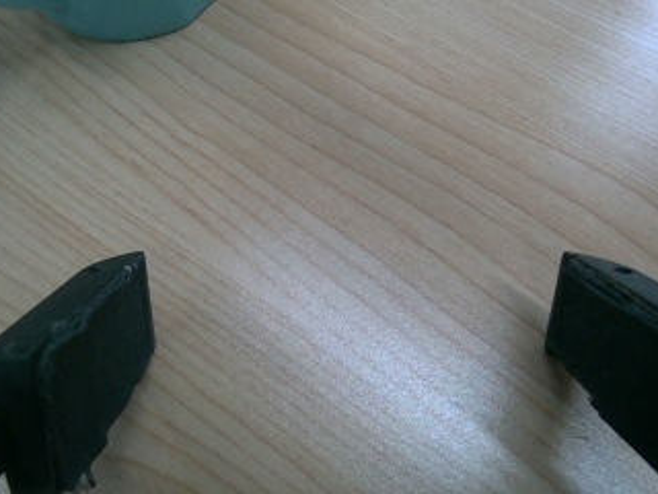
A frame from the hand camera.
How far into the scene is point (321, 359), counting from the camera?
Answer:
The depth of point (321, 359) is 9.9cm.
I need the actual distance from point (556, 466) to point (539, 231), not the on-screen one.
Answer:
A string stretched from point (556, 466) to point (539, 231) would measure 5.4cm.
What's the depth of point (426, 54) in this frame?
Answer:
Point (426, 54) has a depth from the camera of 14.5cm.
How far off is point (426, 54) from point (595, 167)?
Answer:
The Euclidean distance from point (595, 167) to point (426, 54) measures 6.1cm.
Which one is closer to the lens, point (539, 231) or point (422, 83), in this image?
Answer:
Between point (539, 231) and point (422, 83), the lens is nearest to point (539, 231).
